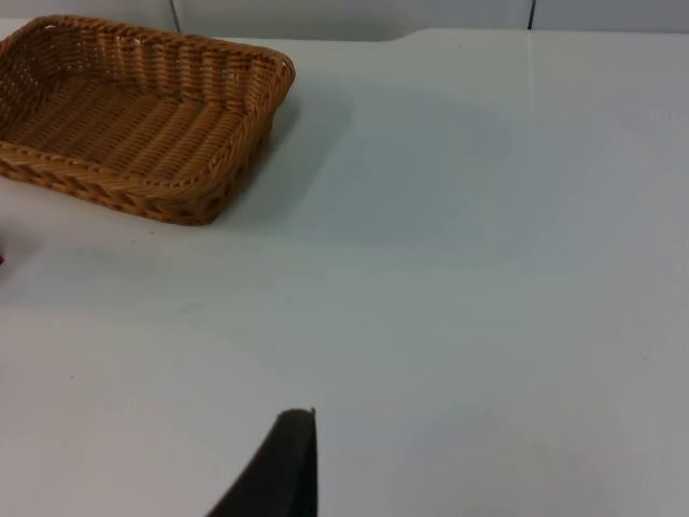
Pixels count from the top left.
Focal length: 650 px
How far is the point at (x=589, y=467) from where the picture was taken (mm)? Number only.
395

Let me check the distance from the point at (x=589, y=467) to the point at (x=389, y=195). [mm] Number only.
268

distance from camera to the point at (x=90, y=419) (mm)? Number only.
436

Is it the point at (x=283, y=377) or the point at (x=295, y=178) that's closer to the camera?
point at (x=283, y=377)

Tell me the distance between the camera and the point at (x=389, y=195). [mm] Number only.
557

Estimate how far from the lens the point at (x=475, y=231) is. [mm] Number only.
524

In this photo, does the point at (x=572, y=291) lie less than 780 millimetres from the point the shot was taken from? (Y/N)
Y

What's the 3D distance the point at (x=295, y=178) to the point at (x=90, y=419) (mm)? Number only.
262

